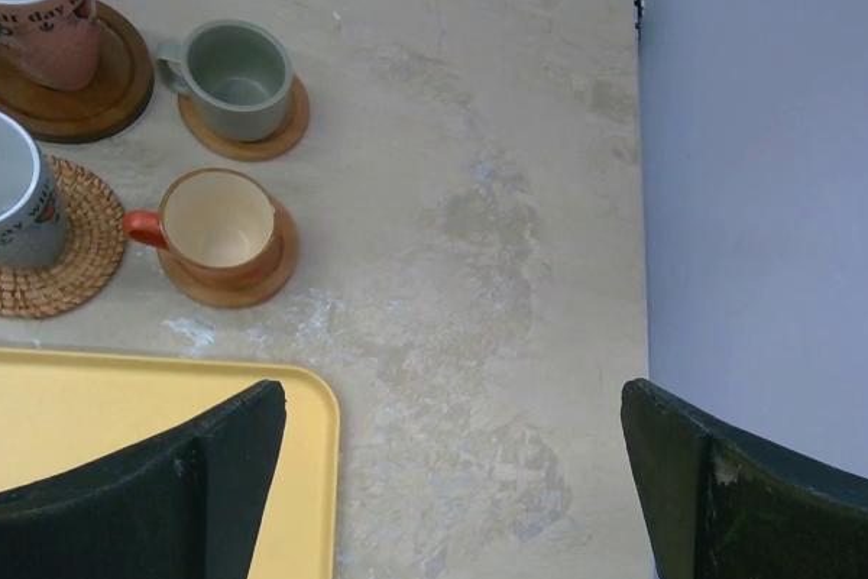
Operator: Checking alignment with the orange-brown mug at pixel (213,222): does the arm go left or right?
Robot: left
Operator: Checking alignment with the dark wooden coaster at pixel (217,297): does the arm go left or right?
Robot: left
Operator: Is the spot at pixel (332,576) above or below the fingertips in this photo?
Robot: below
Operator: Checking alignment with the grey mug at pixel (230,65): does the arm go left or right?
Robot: left
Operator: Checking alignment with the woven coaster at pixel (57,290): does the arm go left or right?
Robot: left
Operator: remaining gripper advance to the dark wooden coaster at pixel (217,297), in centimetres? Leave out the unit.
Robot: 16.9
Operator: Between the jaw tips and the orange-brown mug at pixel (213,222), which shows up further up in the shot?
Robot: the orange-brown mug at pixel (213,222)
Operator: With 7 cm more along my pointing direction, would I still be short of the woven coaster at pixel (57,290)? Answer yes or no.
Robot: yes
